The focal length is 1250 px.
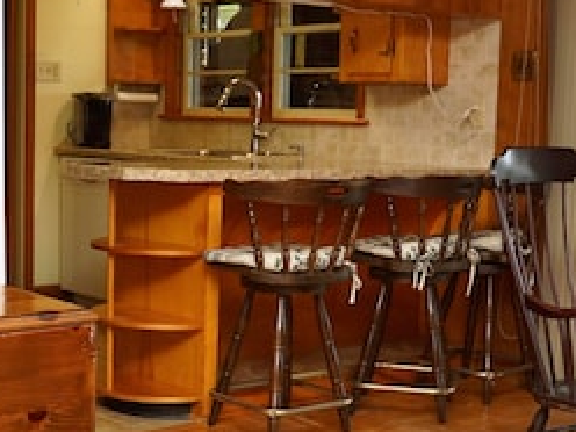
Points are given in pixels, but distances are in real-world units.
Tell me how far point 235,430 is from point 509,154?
4.36 feet

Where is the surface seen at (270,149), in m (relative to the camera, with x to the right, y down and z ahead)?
(-0.09, -0.32, 6.17)

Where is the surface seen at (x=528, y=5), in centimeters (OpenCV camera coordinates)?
(96, -84, 530)

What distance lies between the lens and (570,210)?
511 cm

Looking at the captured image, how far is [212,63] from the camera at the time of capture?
681 centimetres

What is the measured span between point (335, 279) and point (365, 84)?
171cm

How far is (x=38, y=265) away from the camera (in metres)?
7.10

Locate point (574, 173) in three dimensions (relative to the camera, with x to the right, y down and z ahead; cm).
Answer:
(87, -13, 399)

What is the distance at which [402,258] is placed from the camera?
14.9 feet

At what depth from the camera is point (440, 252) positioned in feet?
15.2

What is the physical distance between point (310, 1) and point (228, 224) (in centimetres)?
99

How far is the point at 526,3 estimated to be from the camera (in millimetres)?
5311

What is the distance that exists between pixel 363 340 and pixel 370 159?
2.95ft

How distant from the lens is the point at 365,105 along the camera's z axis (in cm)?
579

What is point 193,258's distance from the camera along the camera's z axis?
4.45 meters

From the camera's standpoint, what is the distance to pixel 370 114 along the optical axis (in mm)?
5784

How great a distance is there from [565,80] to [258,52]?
1751mm

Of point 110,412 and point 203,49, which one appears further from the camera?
point 203,49

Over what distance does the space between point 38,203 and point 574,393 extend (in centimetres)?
424

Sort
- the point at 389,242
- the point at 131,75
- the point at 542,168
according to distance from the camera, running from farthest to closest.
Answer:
1. the point at 131,75
2. the point at 389,242
3. the point at 542,168

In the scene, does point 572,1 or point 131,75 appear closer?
point 572,1

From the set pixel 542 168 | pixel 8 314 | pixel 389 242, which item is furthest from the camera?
pixel 389 242

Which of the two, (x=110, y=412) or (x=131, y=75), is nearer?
(x=110, y=412)
